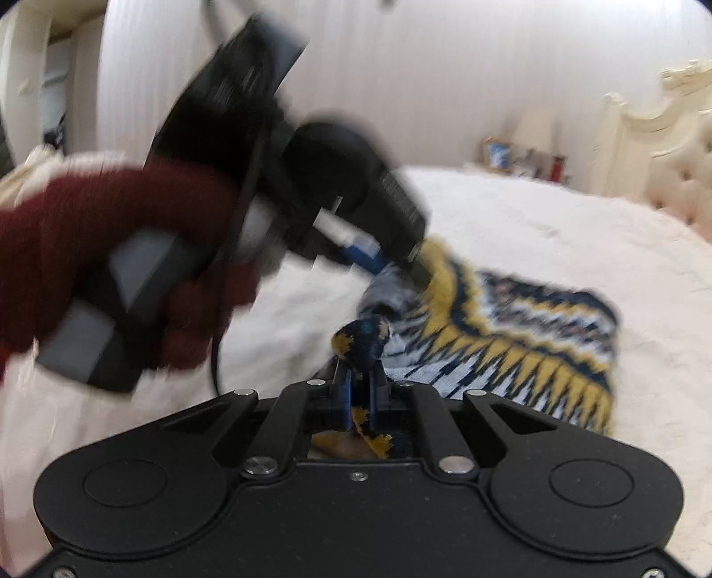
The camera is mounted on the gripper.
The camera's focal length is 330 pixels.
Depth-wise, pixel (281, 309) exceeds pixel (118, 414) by 9.8 centimeters.
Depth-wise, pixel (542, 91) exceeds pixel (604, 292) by 86.4 centimeters.
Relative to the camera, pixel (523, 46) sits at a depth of 109.8 centimeters.
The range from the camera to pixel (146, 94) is 100.2 centimeters.
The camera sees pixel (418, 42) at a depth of 108.3 centimeters.
